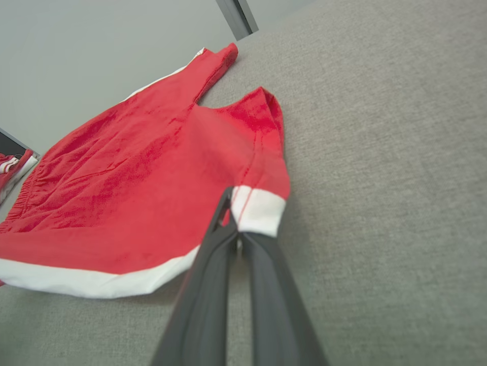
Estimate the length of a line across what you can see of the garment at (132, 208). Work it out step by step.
Real span ≈ 21.8 cm
Endpoints: (12, 284), (281, 115)
Span in the image = √((281 − 12)² + (284 − 115)²) = 318 px
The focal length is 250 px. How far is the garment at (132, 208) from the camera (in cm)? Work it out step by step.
Depth = focal length × real span / span in the image = 250 × 21.8 / 318 = 17.1 cm
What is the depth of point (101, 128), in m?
0.344
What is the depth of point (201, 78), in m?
0.287
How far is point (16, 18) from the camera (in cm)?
63.0
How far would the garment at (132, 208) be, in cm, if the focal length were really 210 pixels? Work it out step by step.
Depth = focal length × real span / span in the image = 210 × 21.8 / 318 = 14.4 cm
